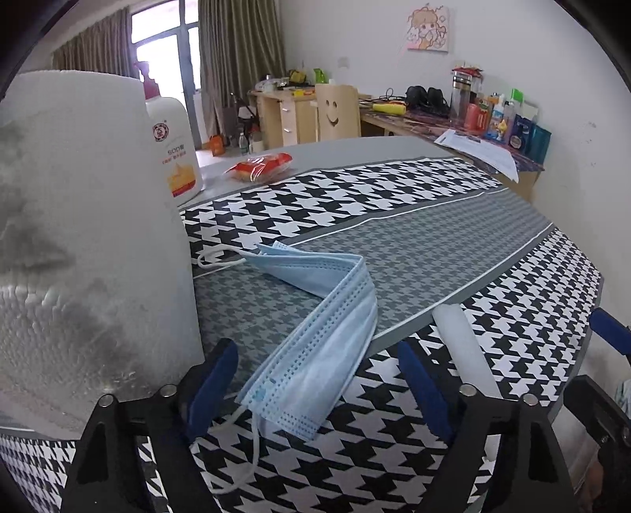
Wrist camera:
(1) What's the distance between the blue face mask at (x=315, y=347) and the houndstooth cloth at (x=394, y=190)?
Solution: I get 23.4 centimeters.
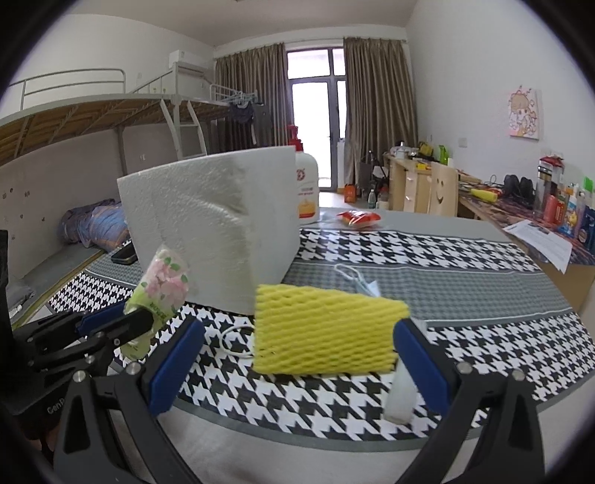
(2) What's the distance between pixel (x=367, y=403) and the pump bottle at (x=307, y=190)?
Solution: I get 37.3 centimeters.
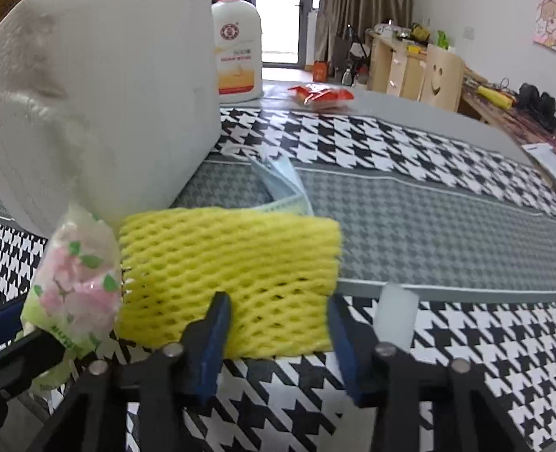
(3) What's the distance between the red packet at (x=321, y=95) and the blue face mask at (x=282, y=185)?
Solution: I get 18.2 centimeters.
